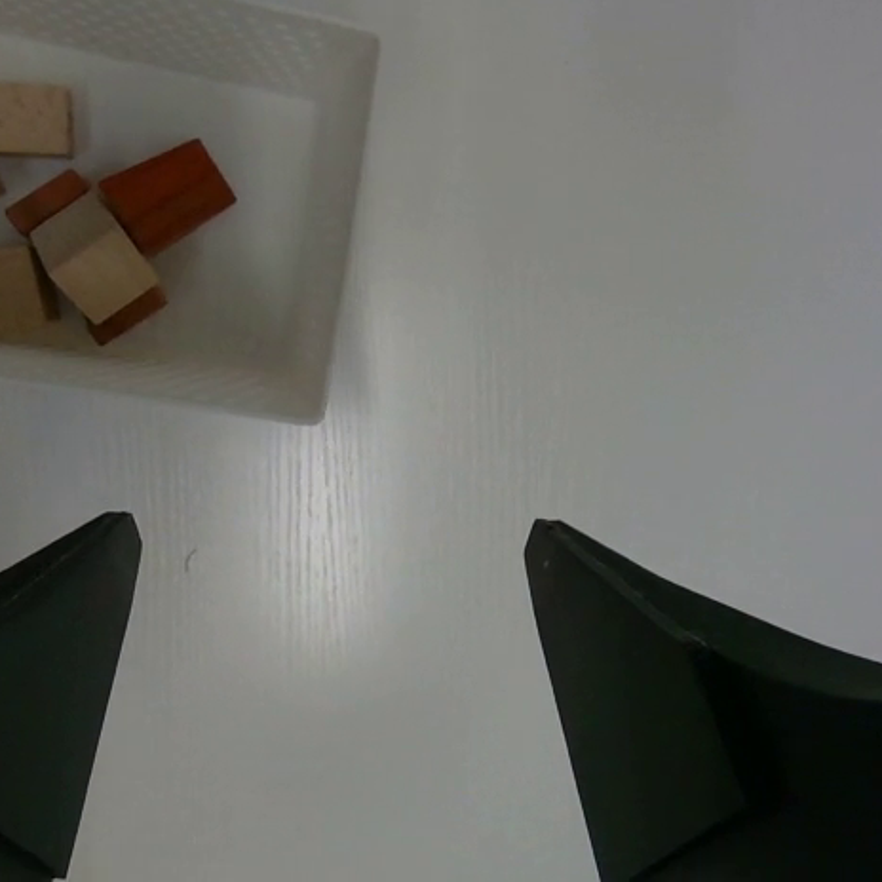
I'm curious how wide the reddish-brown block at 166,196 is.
About 3.0 centimetres

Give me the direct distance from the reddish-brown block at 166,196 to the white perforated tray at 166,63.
About 5.7 centimetres

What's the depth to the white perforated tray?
About 29.5 centimetres

